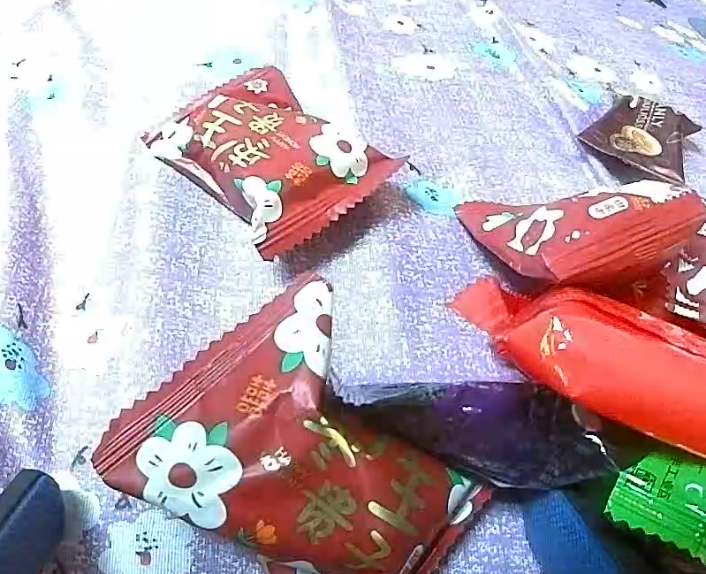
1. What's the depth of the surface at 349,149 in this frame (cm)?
It's 15.1 cm away.
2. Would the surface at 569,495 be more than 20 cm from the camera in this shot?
No
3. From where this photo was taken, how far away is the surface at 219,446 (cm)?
I'd say 8.7 cm.
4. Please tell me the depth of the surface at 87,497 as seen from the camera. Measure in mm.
Maybe 100 mm.
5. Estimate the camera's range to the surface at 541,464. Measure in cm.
9.5 cm, roughly.
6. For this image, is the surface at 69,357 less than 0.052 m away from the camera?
No
